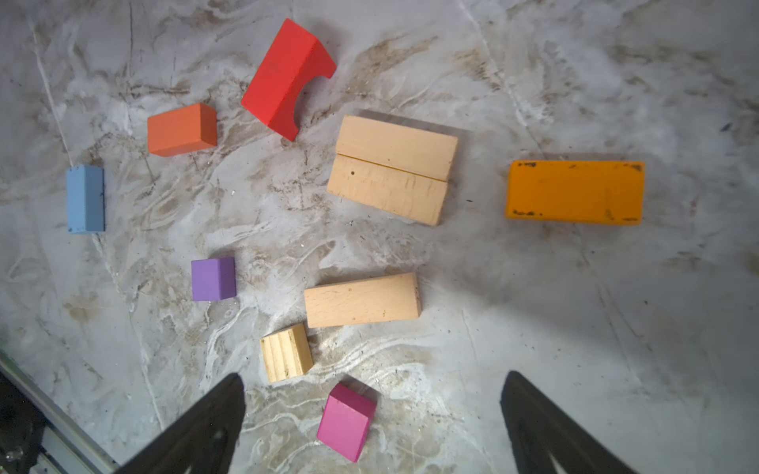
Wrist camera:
Would cropping away the left half of this picture keep the light blue block at 85,199 in view? Answer in JSON. Answer: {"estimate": "no"}
To put a marker next to the magenta cube at 346,422 on the side nearest the light blue block at 85,199, should it go on the left or right of the magenta cube at 346,422 in the photo? Answer in JSON. Answer: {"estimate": "left"}
If the photo is rotated 90 degrees clockwise, which ends up farther right: the single tan block at 363,300 or the light blue block at 85,199? Answer in JSON. Answer: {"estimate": "the light blue block"}
Which way should I push the magenta cube at 346,422 to get it farther from the yellow-orange block at 574,191: right or left, from the camera's view? Answer in JSON. Answer: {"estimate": "left"}
